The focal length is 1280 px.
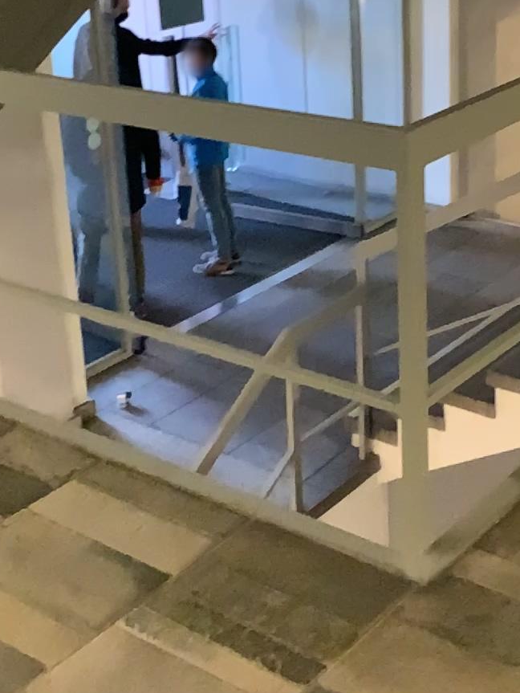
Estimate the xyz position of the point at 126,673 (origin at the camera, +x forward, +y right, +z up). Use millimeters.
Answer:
(2365, -237, -574)

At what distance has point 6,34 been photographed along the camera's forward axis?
4.01m

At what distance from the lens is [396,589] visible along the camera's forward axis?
2.55m

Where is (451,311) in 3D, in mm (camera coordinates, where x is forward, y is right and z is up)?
(2777, 414, 75)

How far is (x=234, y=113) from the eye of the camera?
2.57 m

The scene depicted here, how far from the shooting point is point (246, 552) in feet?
8.83

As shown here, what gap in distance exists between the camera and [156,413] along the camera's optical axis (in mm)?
3253

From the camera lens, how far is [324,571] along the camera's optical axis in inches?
103

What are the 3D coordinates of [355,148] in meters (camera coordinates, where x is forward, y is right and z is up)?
(2.38, 0.18, 0.37)

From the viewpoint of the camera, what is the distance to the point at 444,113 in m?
2.44

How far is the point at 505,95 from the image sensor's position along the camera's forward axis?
259cm

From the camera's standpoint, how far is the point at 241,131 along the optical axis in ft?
8.30
